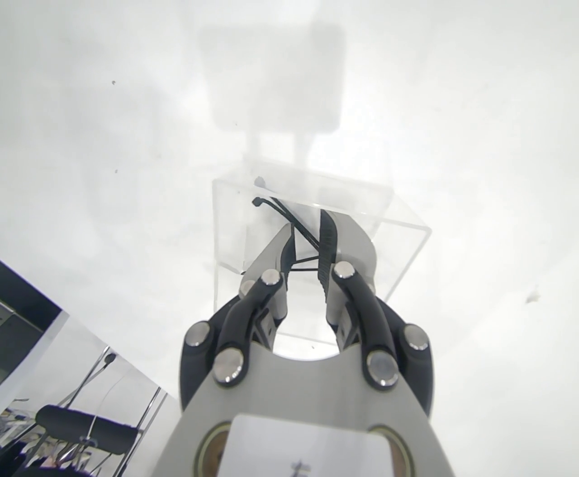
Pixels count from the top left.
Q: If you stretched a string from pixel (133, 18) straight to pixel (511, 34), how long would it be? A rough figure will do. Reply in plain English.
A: The distance separating pixel (133, 18) and pixel (511, 34) is roughly 6 inches.
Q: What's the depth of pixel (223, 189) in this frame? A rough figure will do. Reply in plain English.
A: Looking through the camera, pixel (223, 189) is about 5 inches away.
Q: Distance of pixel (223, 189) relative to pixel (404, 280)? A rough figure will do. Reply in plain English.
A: distance from pixel (404, 280) to pixel (223, 189) is roughly 6 inches
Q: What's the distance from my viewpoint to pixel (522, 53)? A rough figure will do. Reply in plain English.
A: Pixel (522, 53) sits 3 inches from the camera.
